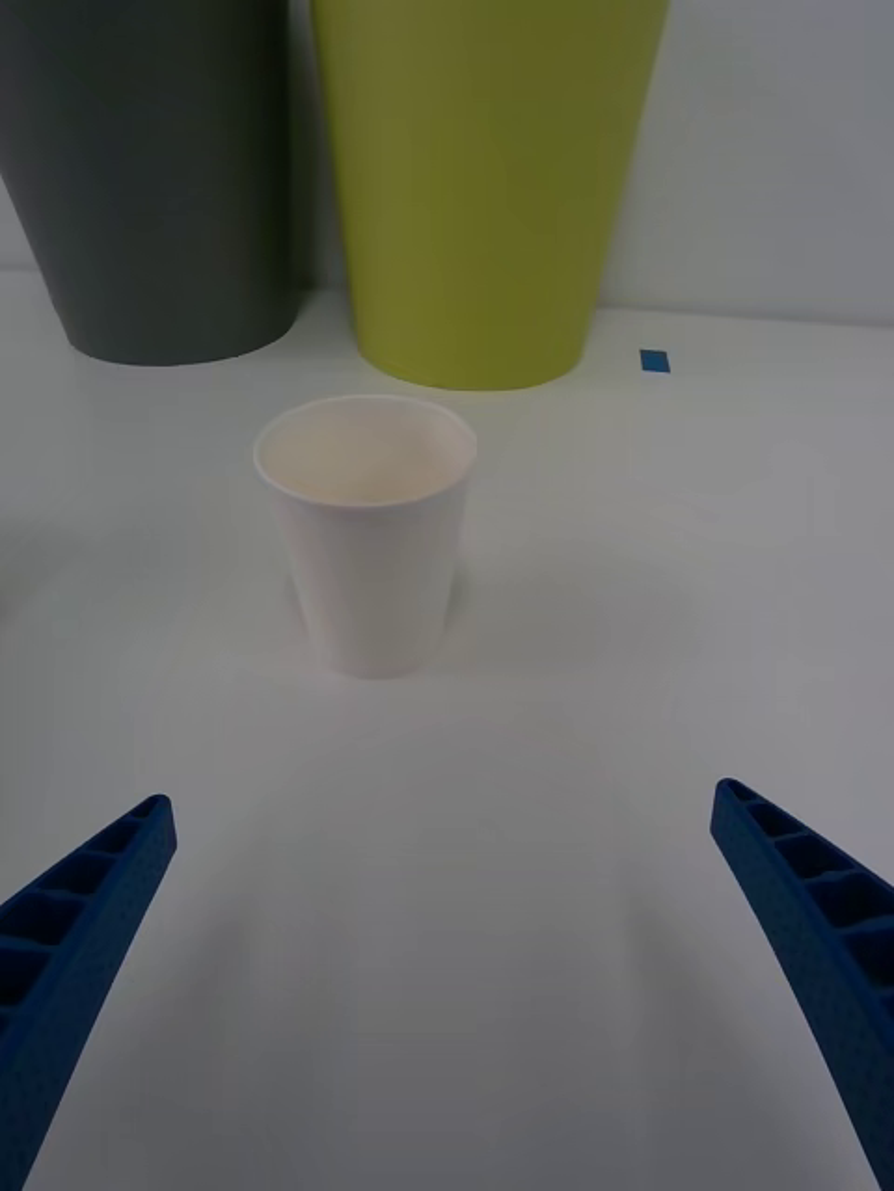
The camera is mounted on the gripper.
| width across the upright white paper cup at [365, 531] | 6.1 centimeters |
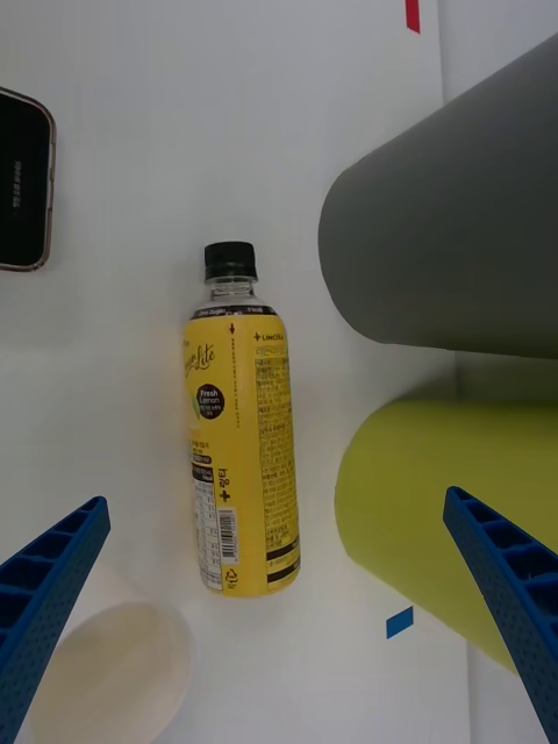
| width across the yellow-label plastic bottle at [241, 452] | 5.9 centimeters |
